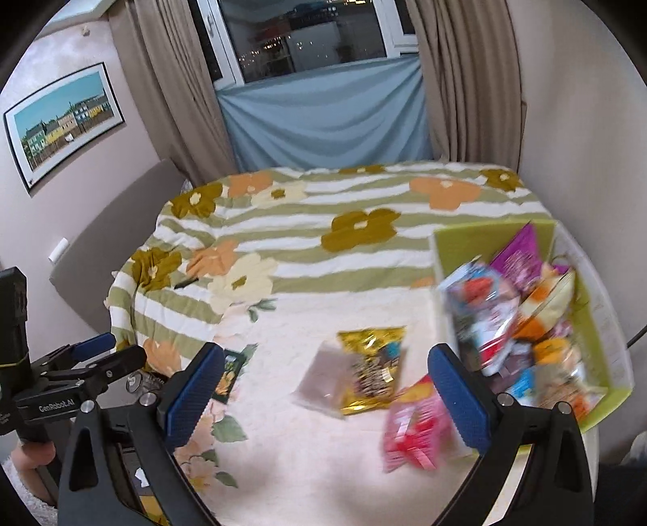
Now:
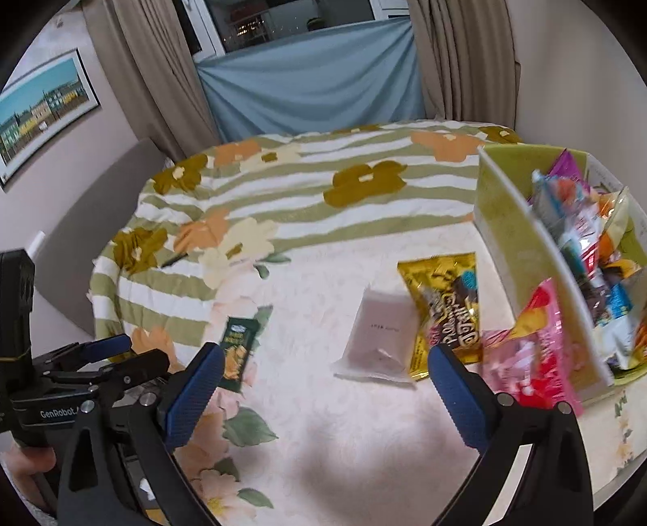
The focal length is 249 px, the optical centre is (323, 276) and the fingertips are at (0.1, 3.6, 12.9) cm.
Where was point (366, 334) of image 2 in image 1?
[314, 378]
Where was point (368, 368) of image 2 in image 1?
[313, 401]
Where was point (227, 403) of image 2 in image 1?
[216, 411]
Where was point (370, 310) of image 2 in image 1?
[320, 360]
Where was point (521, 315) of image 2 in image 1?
[416, 384]
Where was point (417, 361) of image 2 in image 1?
[347, 401]
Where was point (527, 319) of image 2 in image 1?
[417, 388]
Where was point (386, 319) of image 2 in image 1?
[330, 369]
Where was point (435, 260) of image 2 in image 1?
[367, 332]
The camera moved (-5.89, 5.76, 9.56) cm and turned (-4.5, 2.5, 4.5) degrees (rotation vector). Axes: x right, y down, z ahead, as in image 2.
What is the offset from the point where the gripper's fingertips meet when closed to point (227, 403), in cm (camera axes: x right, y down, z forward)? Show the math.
In image 1: (216, 411)
Lens distortion: too large to triangulate
Depth by eye ≈ 24.0 cm
Right of the camera ≈ -11.0 cm
Down from the camera ≈ 14.4 cm
From the fingertips = (right, down, depth) - fingertips = (-11.0, 14.4, 24.0) - (0.1, 3.6, 12.9) = (-11.1, 10.8, 11.1) cm
Would closing now pinch that exact spot? no
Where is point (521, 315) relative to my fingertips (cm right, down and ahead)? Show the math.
In image 1: (416, 384)
Lens distortion: too large to triangulate
Depth by eye ≈ 14.5 cm
Right of the camera ≈ 15.2 cm
Down from the camera ≈ 3.0 cm
From the fingertips = (right, down, depth) - fingertips = (15.2, 3.0, 14.5) - (0.1, 3.6, 12.9) = (15.1, -0.6, 1.6) cm
Would closing now pinch that exact spot? no
